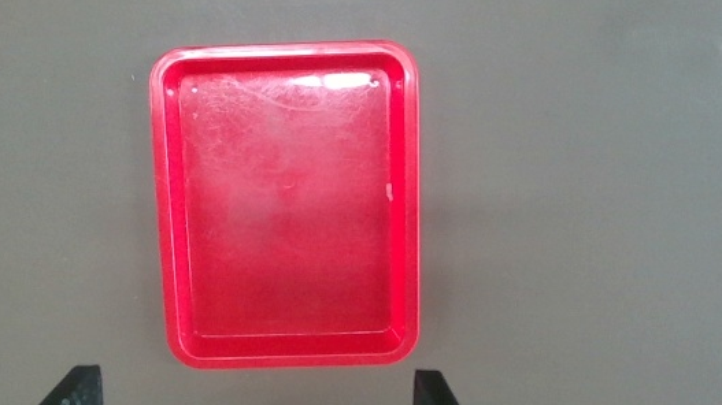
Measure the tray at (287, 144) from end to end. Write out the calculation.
Real span: about 33.2 cm
Edge pixels: (282, 45), (293, 366)
Span in the image = sqrt((293 - 282)^2 + (366 - 45)^2) = 321 px
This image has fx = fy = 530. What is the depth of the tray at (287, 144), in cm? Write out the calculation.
Distance = focal length * real span / span in the image = 530 * 33.2 / 321 = 54.8 cm
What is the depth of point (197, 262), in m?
0.57
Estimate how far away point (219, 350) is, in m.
0.57
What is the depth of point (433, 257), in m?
0.57
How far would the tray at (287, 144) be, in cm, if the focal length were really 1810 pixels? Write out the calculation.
Distance = focal length * real span / span in the image = 1810 * 33.2 / 321 = 187.2 cm
